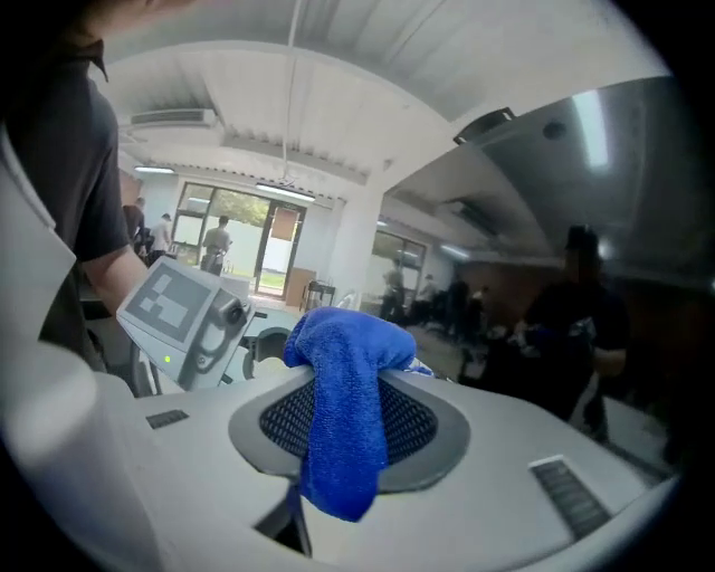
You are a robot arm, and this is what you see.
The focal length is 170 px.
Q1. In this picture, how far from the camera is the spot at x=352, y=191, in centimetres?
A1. Approx. 319.5 cm.

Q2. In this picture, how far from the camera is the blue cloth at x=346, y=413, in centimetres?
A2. Approx. 8.1 cm.

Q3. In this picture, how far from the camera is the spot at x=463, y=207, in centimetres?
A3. Approx. 39.3 cm.

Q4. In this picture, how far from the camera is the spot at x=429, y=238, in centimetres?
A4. Approx. 50.5 cm.

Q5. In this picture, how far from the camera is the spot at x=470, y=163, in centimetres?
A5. Approx. 36.2 cm.

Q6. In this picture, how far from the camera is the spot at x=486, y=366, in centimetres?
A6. Approx. 27.2 cm.

